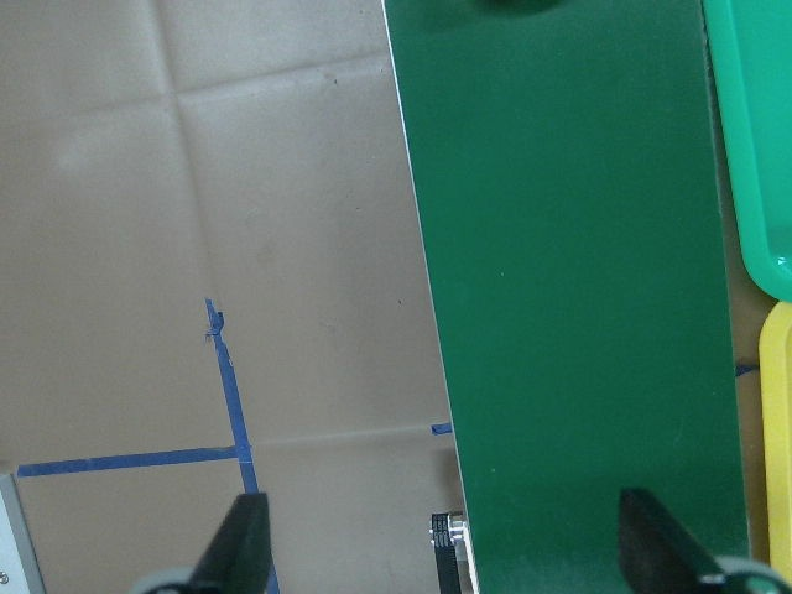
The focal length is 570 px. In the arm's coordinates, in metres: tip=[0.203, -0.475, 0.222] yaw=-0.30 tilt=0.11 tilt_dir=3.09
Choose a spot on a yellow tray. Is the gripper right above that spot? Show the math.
Yellow tray: pixel (774, 374)
Going straight down, the gripper lands at: (451, 371)
Offset right in the picture: about 0.188 m
Offset up in the picture: about -0.010 m
Picture right, in the arm's axes = (cos(yaw), sin(yaw)) = (cos(-0.30), sin(-0.30)) = (0.955, -0.296)
Picture up, in the arm's axes = (-sin(yaw), cos(yaw)) = (0.296, 0.955)
Move = offset right * picture right + offset up * picture up = 0.188 * (0.955, -0.296) + (-0.010) * (0.296, 0.955) = (0.177, -0.065) m
Goal = tip + move = (0.203, -0.475) + (0.177, -0.065) = (0.380, -0.540) m
Distance to move = sqrt(0.177^2 + (-0.065)^2) = 0.189 m
Lined up (within 0.02 m)? 0.189 >= 0.02, so no
